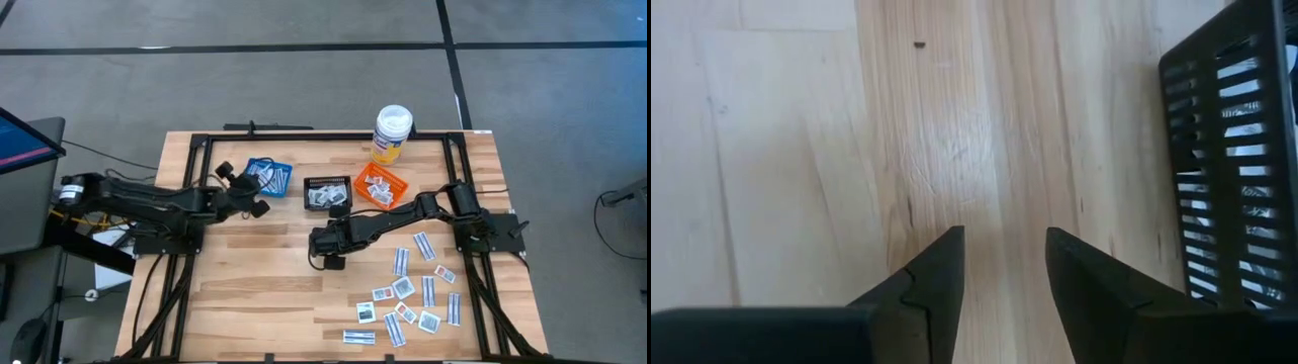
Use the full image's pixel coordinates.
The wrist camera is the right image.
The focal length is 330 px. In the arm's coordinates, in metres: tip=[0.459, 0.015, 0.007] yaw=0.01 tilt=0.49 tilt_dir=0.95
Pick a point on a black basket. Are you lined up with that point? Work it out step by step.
Black basket: at (1231, 152)
Going straight down, the gripper lands at: (993, 234)
Error right in the picture ~ 0.070 m
Error up in the picture ~ 0.029 m
Picture right, in the arm's axes = (cos(yaw), sin(yaw)) = (cos(0.01), sin(0.01)) = (1.000, 0.010)
Picture up, in the arm's axes = (-sin(yaw), cos(yaw)) = (-0.010, 1.000)
Move = error right * picture right + error up * picture up = 0.070 * (1.000, 0.010) + 0.029 * (-0.010, 1.000) = (0.070, 0.030) m
Target = tip + move = (0.459, 0.015) + (0.070, 0.030) = (0.529, 0.045) m
Distance to move = sqrt(0.070**2 + 0.030**2) = 0.076 m
Lined up (within 0.02 m)? 0.076 >= 0.02, so no
